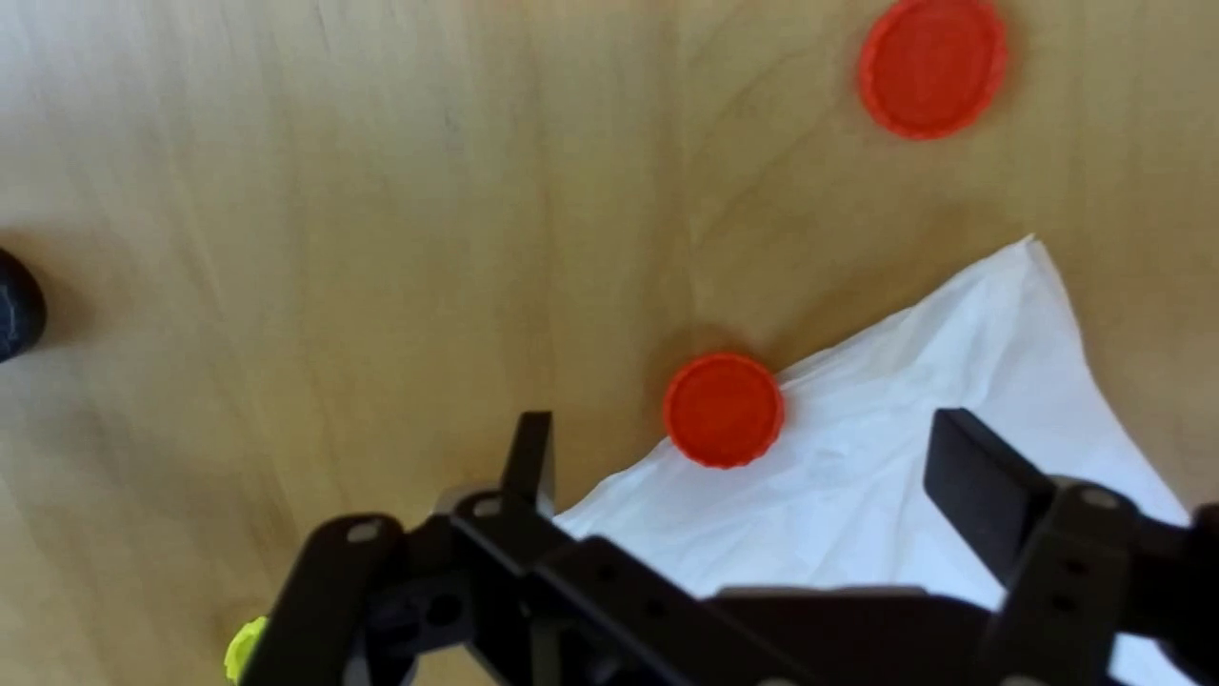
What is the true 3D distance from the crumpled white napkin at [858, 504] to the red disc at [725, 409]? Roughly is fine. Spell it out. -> Six centimetres.
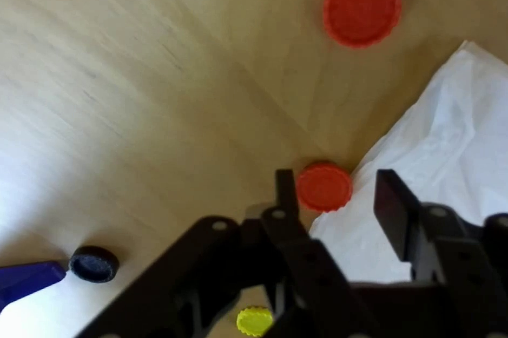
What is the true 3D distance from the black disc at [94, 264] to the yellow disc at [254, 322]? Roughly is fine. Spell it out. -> Thirteen centimetres.
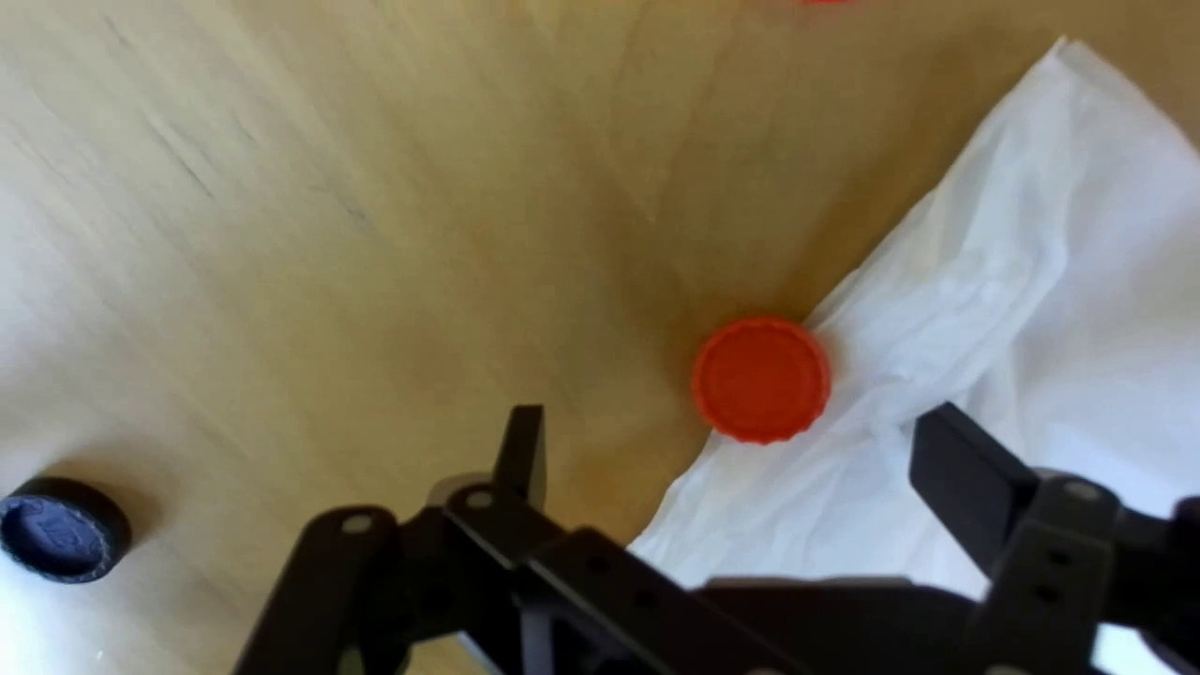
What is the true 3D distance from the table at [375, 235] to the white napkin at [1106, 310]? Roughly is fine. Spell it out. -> Seventeen centimetres.
